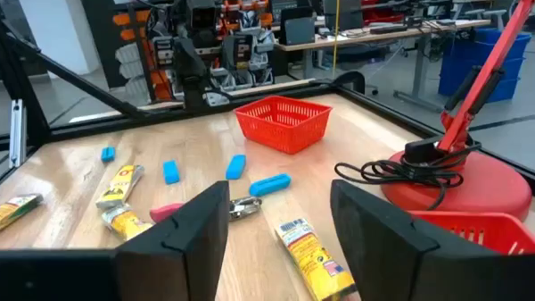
**Question:** How much further along its pointing direction must the tool tip go to reach the level of the blue block seen at <277, 183>?
1) 9.8 in
2) 20.7 in
**Answer:** 1) 9.8 in

**Question:** the yellow packet seen at <114, 196> less than 6 in from the end effector fingertips
1) Yes
2) No
**Answer:** 2) No

